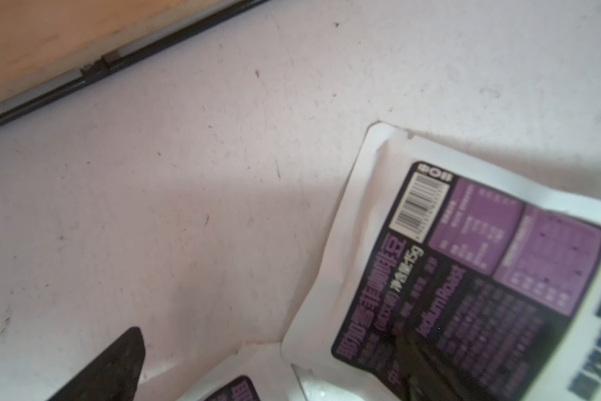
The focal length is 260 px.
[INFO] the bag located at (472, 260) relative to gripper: right: 72 mm; up: 28 mm; forward: 10 mm
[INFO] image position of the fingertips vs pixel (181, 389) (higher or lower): higher
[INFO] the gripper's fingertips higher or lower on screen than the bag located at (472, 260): lower
